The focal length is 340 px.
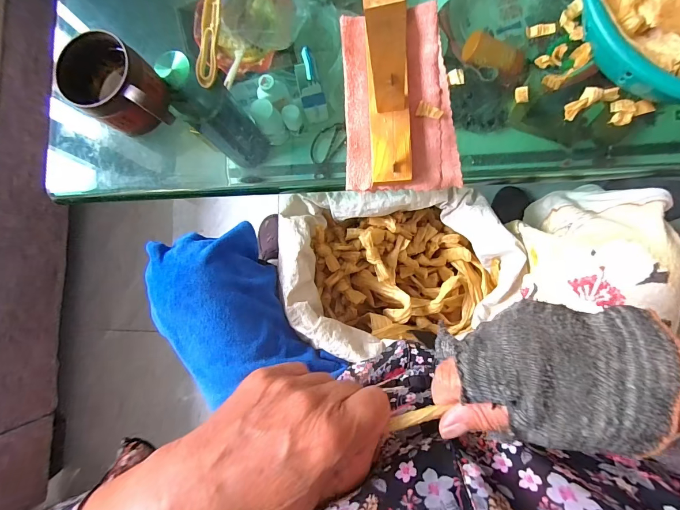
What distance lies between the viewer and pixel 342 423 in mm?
176

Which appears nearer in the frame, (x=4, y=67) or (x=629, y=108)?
(x=629, y=108)

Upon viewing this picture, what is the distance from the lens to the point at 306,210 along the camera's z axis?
1.711ft

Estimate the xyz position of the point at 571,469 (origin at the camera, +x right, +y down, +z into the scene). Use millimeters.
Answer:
(131, 121, 192)

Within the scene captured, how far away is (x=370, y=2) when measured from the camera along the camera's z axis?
246mm

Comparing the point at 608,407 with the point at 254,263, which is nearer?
the point at 608,407

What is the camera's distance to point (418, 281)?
22.93 inches

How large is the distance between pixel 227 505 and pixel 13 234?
933mm

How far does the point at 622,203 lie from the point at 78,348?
1163mm

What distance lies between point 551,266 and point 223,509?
0.411 meters

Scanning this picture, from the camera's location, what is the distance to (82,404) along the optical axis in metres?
0.900

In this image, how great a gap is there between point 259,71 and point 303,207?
1.123 feet

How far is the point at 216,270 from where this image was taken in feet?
1.318

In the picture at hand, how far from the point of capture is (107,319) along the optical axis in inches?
36.45

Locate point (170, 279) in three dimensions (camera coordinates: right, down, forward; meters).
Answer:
(-0.192, 0.028, 0.383)

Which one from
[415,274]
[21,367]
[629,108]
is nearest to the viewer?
[629,108]

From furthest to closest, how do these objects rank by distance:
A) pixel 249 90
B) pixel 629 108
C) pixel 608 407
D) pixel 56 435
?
pixel 56 435 → pixel 249 90 → pixel 629 108 → pixel 608 407

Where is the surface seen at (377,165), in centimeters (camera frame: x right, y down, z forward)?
(4.3, -10.5, 39.6)

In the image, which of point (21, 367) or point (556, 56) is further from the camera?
point (21, 367)

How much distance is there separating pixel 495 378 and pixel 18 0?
119.7 cm

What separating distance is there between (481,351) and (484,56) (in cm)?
66.0

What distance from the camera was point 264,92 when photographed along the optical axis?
2.120 ft

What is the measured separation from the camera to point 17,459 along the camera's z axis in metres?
0.736
